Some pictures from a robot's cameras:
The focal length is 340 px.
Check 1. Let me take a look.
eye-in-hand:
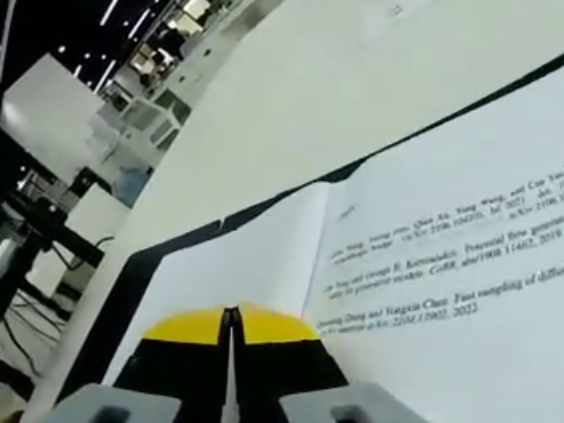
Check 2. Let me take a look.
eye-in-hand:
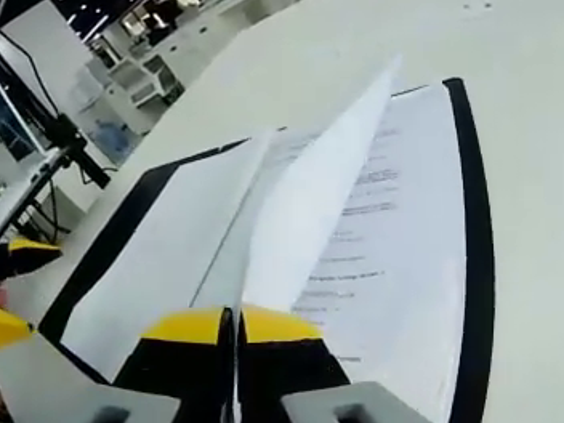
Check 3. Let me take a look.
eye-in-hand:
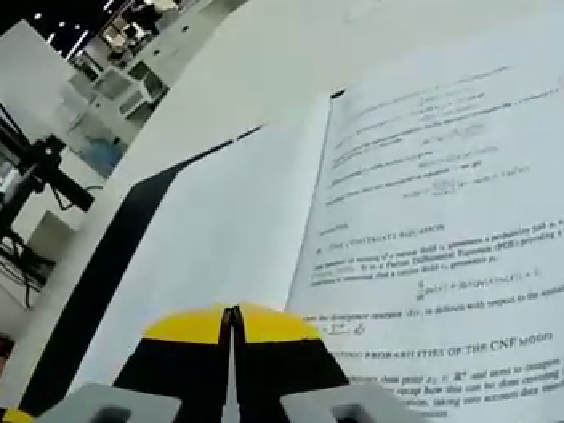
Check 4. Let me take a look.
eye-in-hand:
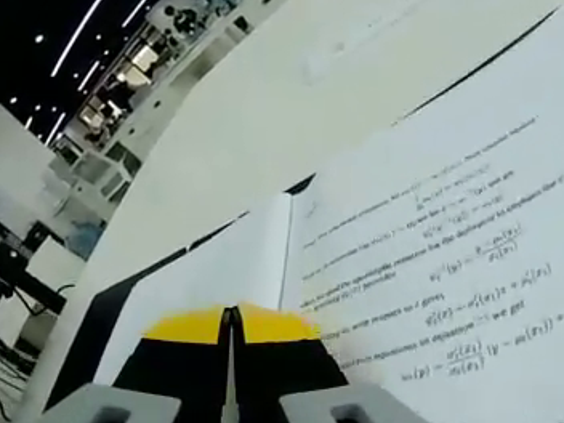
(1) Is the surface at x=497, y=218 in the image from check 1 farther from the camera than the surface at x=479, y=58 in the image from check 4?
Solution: No.
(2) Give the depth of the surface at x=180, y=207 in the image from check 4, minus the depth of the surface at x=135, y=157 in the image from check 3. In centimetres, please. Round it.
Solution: -16 centimetres.
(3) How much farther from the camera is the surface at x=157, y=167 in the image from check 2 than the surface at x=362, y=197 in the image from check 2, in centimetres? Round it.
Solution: 29 centimetres.
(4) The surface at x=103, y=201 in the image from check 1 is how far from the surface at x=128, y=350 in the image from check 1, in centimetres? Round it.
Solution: 195 centimetres.
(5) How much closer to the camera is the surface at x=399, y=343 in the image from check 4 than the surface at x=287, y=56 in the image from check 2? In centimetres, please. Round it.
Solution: 48 centimetres.
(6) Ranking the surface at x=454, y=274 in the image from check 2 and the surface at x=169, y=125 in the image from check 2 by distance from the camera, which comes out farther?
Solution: The surface at x=169, y=125 in the image from check 2.
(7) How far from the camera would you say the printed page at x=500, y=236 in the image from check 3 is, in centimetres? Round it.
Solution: 10 centimetres.
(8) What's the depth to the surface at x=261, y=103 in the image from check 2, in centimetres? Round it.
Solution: 47 centimetres.
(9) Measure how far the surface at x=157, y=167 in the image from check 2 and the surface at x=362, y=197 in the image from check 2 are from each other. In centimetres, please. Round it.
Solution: 39 centimetres.
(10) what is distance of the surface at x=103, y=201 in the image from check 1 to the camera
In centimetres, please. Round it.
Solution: 190 centimetres.
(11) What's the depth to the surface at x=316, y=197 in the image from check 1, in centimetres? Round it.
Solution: 17 centimetres.
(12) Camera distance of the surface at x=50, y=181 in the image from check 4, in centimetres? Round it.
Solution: 317 centimetres.
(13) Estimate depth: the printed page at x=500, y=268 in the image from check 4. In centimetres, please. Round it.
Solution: 8 centimetres.
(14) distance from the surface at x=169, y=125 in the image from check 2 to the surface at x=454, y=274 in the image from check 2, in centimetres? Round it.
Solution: 65 centimetres.
